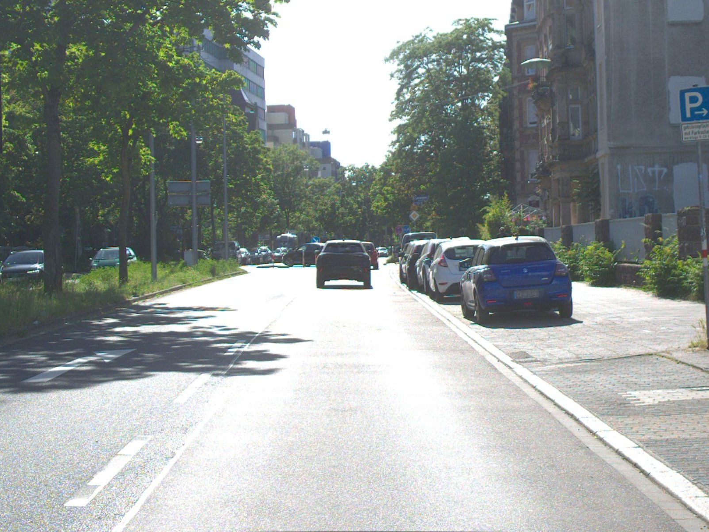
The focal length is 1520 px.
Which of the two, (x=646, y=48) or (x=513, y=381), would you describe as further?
(x=646, y=48)

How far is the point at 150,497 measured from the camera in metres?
9.05

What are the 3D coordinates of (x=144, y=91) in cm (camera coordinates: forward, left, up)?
(3791, 524, 432)

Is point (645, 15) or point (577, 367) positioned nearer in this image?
point (577, 367)

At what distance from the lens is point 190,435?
11830 mm

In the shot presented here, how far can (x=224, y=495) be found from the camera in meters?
9.16

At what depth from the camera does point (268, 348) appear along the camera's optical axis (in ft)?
69.4

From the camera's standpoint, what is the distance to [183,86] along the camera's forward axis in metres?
36.8

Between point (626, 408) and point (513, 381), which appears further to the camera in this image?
point (513, 381)

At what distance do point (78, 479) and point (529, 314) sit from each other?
2048 cm

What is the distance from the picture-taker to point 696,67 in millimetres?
54562

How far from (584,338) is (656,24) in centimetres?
3402

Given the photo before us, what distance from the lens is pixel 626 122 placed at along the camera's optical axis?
5474 cm

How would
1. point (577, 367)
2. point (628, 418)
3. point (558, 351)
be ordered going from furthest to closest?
1. point (558, 351)
2. point (577, 367)
3. point (628, 418)

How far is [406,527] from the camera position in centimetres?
818

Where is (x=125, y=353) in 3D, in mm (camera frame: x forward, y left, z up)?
(19853, 2987, -1136)

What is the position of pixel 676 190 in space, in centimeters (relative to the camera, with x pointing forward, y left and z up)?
(5468, -1162, 271)

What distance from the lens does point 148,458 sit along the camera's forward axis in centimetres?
1058

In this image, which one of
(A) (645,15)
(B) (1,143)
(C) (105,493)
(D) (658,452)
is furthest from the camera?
(A) (645,15)

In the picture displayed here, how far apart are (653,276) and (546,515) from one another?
28.3 meters

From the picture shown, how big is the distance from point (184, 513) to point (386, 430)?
3965mm

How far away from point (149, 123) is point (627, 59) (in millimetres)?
19881

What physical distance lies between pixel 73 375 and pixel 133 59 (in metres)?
17.9
